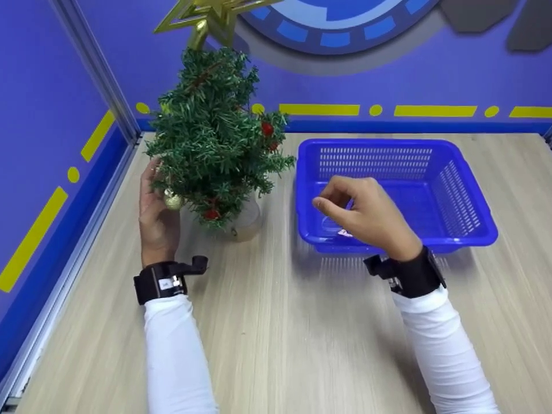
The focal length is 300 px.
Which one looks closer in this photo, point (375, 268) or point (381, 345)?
point (375, 268)

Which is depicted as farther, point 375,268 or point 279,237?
point 279,237

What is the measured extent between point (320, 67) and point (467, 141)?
45.1cm

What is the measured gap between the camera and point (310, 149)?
64.4 centimetres

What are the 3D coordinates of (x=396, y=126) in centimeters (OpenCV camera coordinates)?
(34.1, -22.8, 83.5)

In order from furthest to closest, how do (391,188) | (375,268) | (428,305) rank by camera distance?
(391,188) > (375,268) > (428,305)

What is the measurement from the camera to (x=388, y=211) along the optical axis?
0.390 m

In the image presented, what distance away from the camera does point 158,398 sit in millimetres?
422

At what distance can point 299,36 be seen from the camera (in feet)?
2.214

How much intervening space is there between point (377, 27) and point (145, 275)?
681 mm

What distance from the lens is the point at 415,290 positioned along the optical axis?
384mm

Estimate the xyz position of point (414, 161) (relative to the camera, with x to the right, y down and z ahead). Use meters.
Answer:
(0.319, -0.104, 0.678)

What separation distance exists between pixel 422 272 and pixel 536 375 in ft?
1.017

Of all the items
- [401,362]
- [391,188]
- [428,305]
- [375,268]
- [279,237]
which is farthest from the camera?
[391,188]

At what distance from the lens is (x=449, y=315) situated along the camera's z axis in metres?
0.385

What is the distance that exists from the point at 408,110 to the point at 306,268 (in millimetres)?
530

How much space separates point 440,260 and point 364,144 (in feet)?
0.951

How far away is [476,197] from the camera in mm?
551

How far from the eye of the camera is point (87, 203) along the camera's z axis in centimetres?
75.4

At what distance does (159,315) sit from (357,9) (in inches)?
27.43

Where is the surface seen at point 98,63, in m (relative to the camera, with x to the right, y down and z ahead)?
(-0.412, -0.335, 0.736)

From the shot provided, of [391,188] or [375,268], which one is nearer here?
[375,268]

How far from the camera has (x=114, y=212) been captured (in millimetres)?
710
